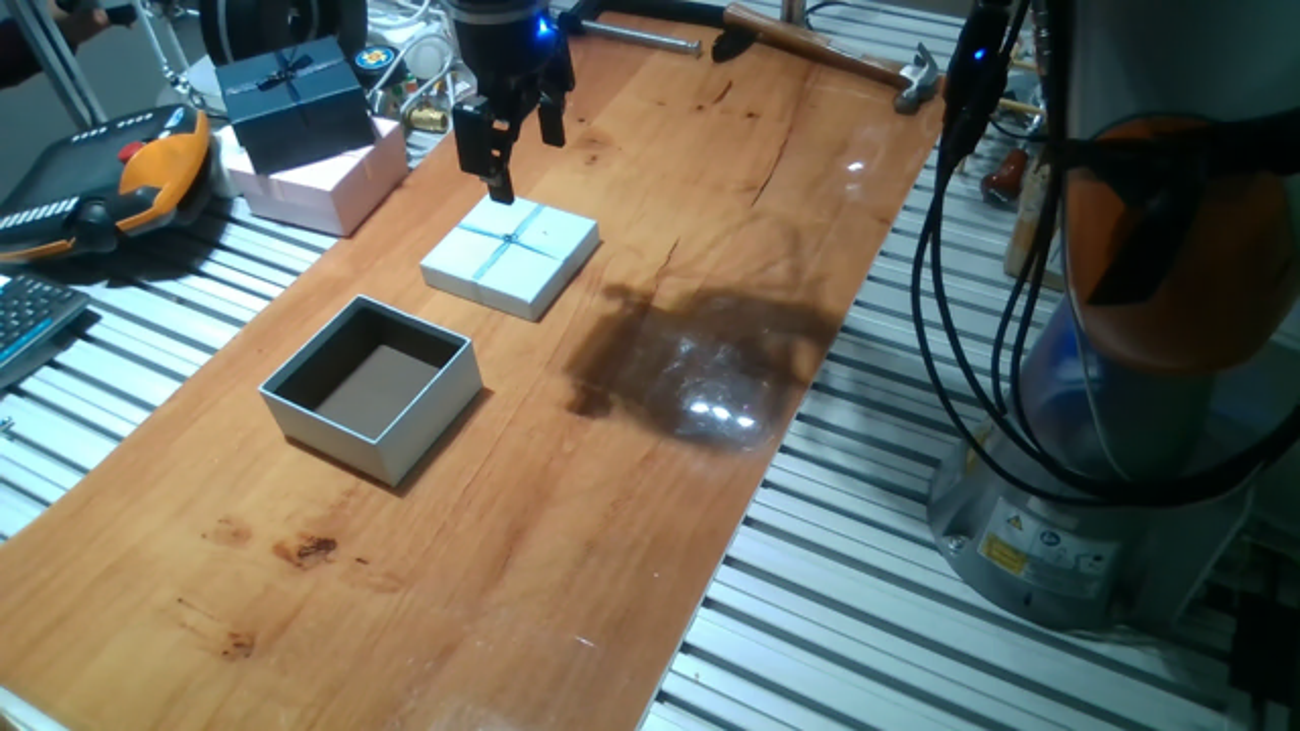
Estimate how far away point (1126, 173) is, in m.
0.484
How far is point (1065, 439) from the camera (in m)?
0.667
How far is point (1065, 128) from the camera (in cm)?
50.8
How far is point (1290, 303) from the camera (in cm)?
49.2
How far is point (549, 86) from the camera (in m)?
0.798
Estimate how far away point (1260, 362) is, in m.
0.507
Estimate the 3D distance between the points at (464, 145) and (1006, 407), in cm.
47.1
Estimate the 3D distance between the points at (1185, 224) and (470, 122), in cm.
50.3
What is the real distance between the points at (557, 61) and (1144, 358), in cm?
53.3
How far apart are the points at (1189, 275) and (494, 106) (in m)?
0.510
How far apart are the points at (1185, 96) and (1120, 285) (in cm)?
10.0
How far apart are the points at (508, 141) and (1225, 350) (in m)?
0.533
